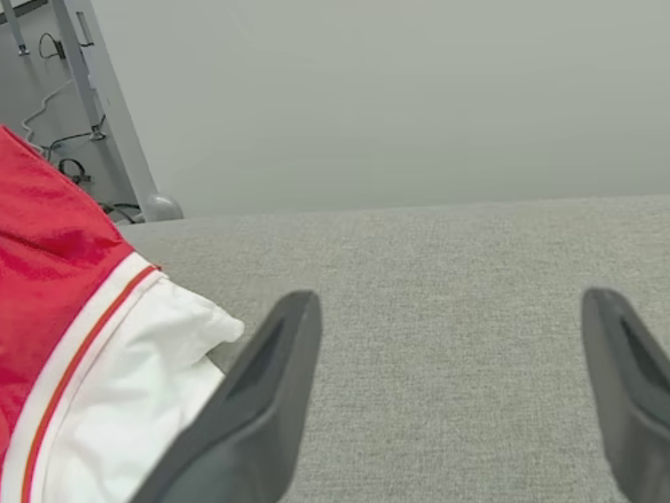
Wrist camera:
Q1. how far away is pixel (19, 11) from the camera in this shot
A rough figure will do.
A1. around 270 centimeters

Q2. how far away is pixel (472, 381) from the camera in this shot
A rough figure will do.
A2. around 30 centimeters

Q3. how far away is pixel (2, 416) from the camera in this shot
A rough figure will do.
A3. around 29 centimeters

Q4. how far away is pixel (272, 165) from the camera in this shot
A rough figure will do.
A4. around 74 centimeters

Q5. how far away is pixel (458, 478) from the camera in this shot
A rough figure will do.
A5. around 26 centimeters

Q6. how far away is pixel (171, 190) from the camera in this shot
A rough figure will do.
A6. around 80 centimeters

